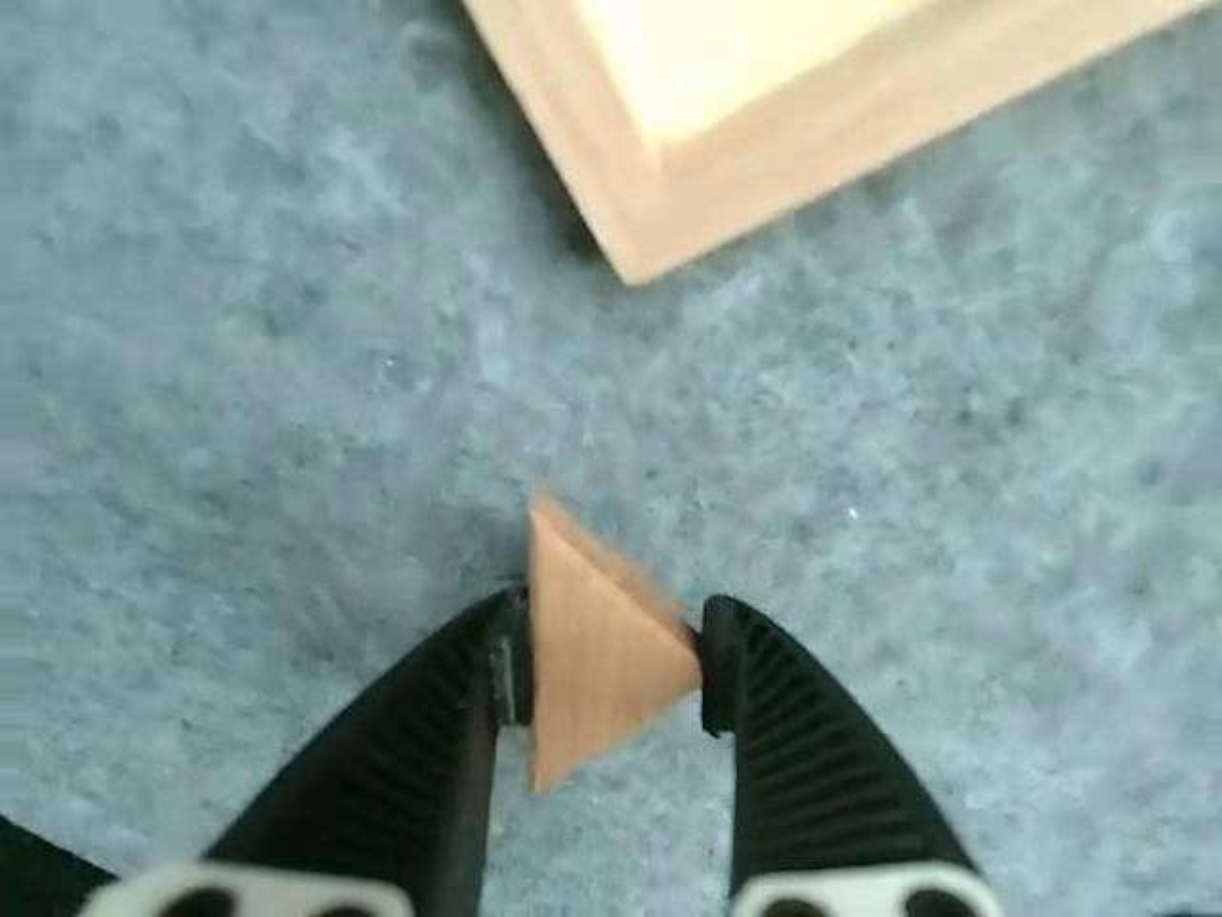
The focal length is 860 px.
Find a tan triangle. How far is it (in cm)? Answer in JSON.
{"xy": [617, 660], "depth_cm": 11.8}
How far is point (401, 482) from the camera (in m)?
0.125
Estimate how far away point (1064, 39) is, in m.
0.081
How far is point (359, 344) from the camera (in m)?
0.113
